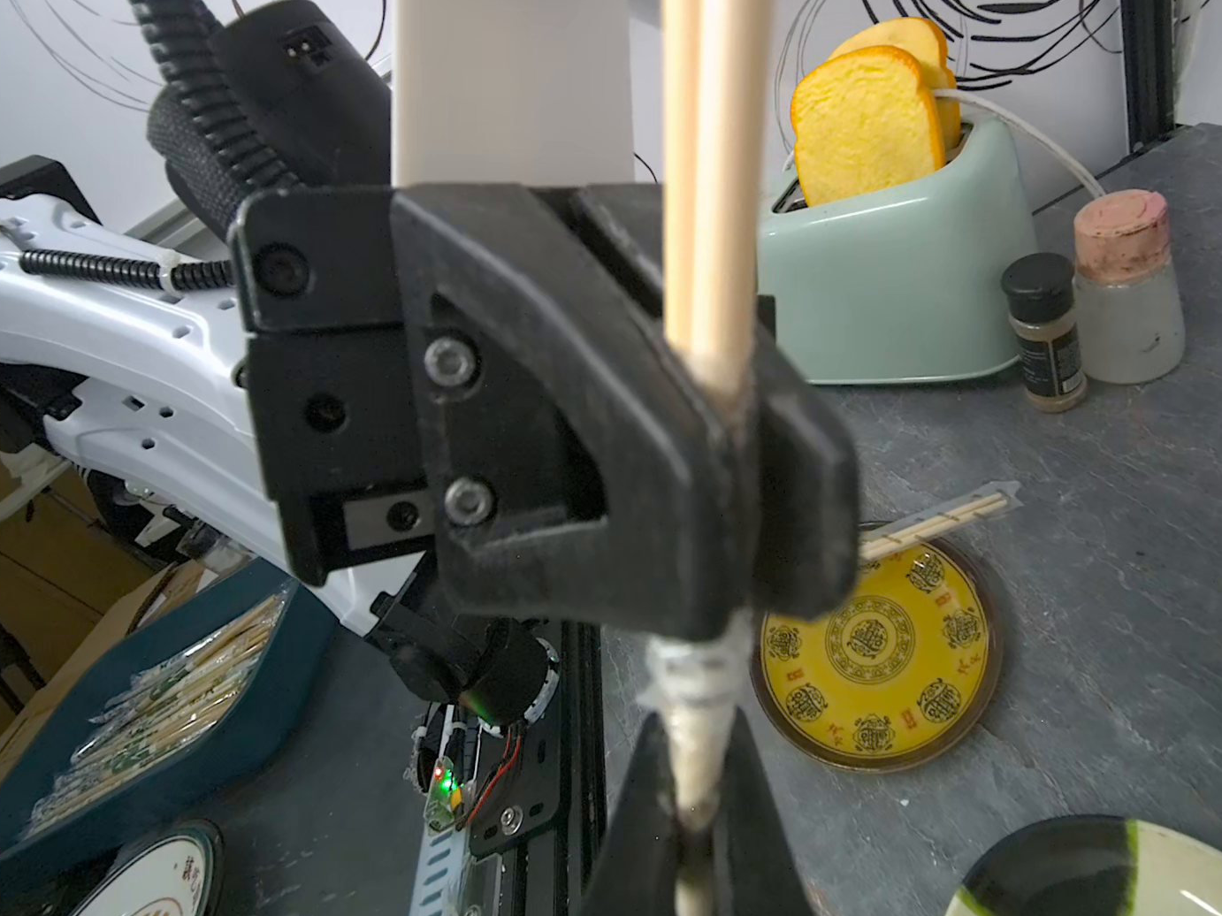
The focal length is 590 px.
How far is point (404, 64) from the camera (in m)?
0.10
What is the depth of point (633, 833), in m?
0.07
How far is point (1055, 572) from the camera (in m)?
0.35
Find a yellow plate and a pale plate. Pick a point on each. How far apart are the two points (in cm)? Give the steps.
Yellow plate: at (876, 683), depth ≈ 34.7 cm
Pale plate: at (1076, 874), depth ≈ 24.6 cm
Offset across the image ≈ 5.9 cm
Depth offset = 34.7 − 24.6 = 10.1 cm
Distance = √(offset across the image² + depth offset²) = √(5.9² + 10.1²) = 11.7 cm
